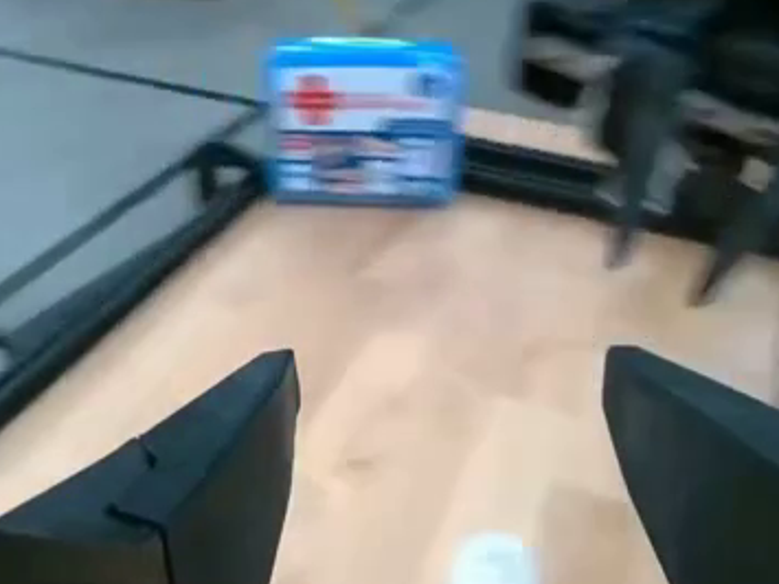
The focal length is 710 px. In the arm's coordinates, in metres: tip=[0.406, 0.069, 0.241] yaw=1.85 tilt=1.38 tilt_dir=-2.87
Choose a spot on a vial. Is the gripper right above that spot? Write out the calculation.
Vial: pixel (492, 580)
Going straight down, the gripper lands: below the picture
Gap right in the picture ≈ 0.038 m
Gap up in the picture ≈ 0.088 m
Picture right, in the arm's axes = (cos(yaw), sin(yaw)) = (cos(1.85), sin(1.85)) = (-0.276, 0.961)
Picture up, in the arm's axes = (-sin(yaw), cos(yaw)) = (-0.961, -0.276)
Move = gap right × picture right + gap up × picture up = 0.038 × (-0.276, 0.961) + 0.088 × (-0.961, -0.276) = (-0.095, 0.012) m
Target = tip + move = (0.406, 0.069) + (-0.095, 0.012) = (0.311, 0.081) m
Distance to move = √((-0.095)² + 0.012²) = 0.096 m
Lined up (within 0.02 m)? 0.096 ≥ 0.02, so no
